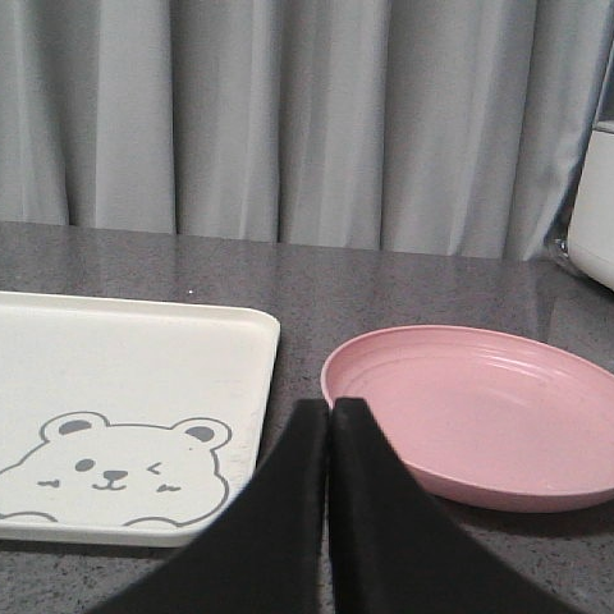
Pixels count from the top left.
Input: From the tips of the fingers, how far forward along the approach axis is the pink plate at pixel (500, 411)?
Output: 24.8 centimeters
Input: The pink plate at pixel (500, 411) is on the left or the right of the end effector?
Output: right
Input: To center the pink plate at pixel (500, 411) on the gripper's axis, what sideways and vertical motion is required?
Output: right by 11.1 centimeters; down by 15.0 centimeters
